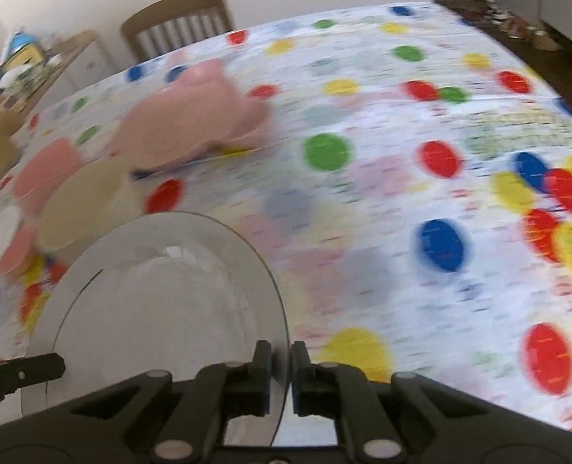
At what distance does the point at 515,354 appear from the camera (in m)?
0.18

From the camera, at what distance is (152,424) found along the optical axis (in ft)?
0.22

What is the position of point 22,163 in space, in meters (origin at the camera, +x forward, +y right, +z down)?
(0.543, -0.512, -0.149)

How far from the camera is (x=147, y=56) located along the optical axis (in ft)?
3.98

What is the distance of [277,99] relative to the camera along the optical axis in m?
0.40

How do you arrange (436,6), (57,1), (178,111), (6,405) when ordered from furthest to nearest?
1. (57,1)
2. (436,6)
3. (178,111)
4. (6,405)

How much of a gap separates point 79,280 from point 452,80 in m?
0.42

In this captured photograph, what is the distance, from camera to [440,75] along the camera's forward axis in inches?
14.55

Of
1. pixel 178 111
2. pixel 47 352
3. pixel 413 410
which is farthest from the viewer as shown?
pixel 178 111

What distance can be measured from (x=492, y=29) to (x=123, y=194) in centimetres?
275.7

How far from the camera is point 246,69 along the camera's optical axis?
48.1cm

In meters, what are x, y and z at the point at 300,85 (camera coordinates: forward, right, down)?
(0.413, 0.019, -0.183)

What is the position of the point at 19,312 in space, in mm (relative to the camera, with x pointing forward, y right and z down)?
(309, -302, 83)

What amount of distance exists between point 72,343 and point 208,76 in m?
0.39

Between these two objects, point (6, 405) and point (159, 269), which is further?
point (6, 405)

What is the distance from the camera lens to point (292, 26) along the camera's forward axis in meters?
0.55

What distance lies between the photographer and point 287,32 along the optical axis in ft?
1.76

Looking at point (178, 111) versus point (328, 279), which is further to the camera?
point (178, 111)

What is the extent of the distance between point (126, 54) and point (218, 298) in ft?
4.66

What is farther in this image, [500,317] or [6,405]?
[6,405]

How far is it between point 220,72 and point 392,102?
0.761 feet

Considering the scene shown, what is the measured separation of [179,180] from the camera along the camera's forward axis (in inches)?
14.01

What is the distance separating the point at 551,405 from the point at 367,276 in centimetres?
15.7
